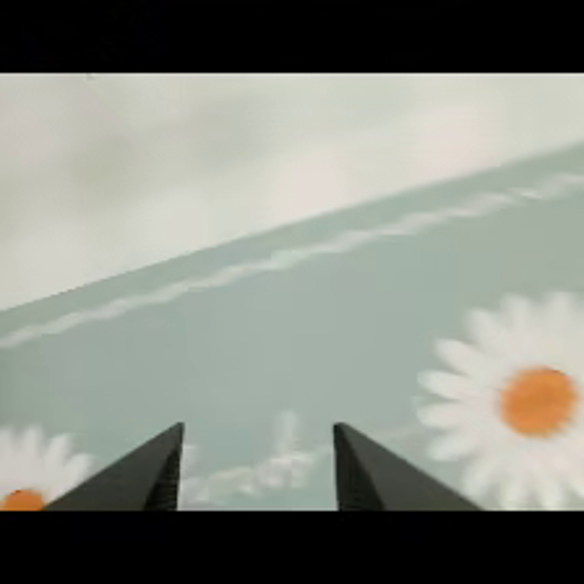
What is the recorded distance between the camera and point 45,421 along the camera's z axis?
0.41m

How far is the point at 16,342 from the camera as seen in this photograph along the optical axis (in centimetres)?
40.6

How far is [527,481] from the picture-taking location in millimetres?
334

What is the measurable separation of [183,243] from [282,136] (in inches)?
3.46

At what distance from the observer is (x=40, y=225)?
0.40 m

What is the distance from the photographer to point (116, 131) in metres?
0.38

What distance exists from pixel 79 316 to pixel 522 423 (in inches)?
10.92

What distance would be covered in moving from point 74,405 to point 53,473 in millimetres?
50

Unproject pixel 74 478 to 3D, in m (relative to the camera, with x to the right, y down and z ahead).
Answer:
(-0.120, 0.104, 0.402)

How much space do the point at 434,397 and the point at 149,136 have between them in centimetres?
23.3

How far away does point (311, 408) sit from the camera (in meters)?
0.36

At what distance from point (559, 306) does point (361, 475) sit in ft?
0.70

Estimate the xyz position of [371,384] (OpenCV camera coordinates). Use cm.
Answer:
(6.9, 3.5, 35.0)

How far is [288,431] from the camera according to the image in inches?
14.35

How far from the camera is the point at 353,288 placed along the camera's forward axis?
0.35m

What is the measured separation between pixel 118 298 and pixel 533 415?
256 mm

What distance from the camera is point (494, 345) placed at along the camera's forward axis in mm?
331

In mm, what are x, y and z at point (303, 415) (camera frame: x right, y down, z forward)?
(30, 55, 362)
